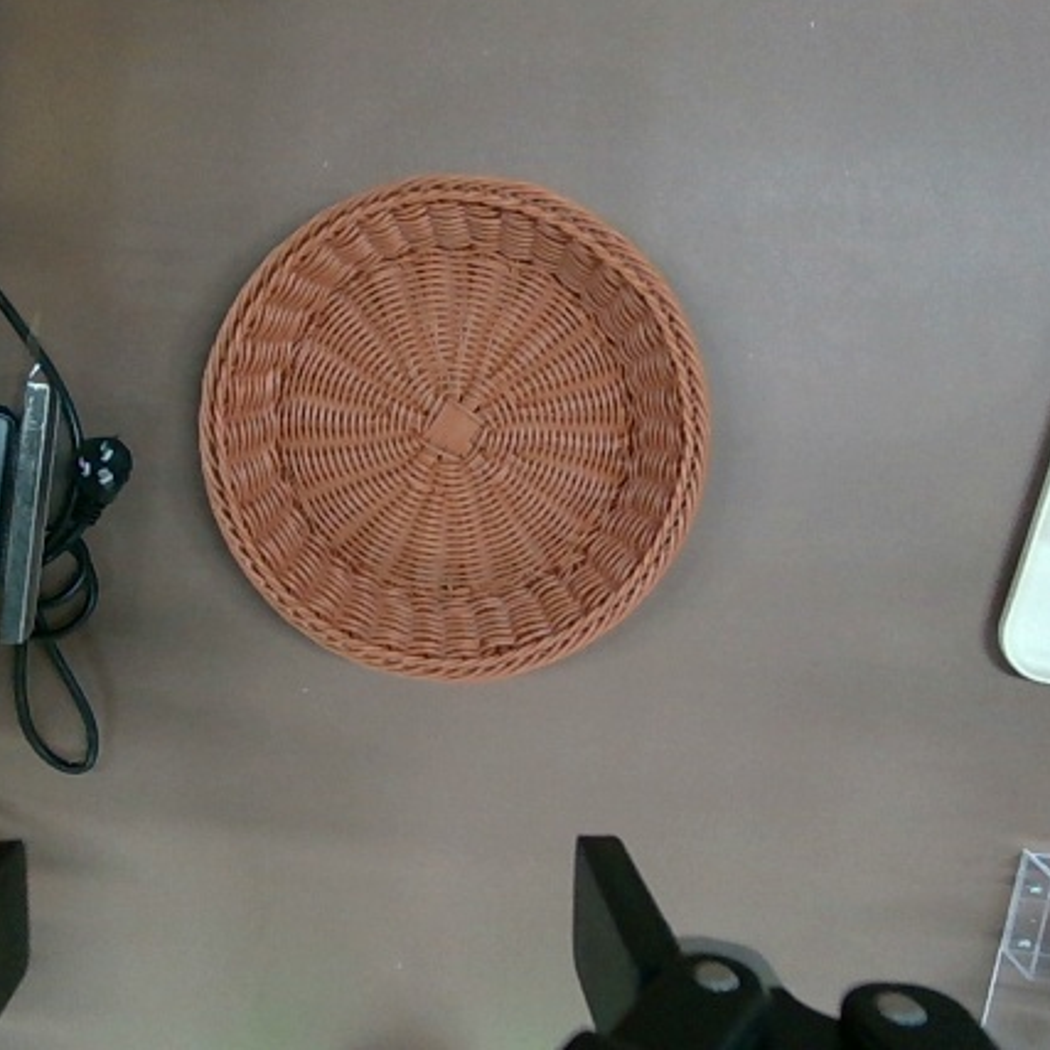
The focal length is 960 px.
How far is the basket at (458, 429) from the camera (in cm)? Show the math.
True size ≈ 29.2 cm
Edge pixels: (200, 429), (709, 429)
Apparent size = 709 - 200 = 509 px
Distance = focal length * true size / apparent size = 960 * 29.2 / 509 = 55.1 cm
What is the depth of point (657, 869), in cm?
64.6
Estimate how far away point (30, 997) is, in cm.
67.2
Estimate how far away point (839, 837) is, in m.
0.64
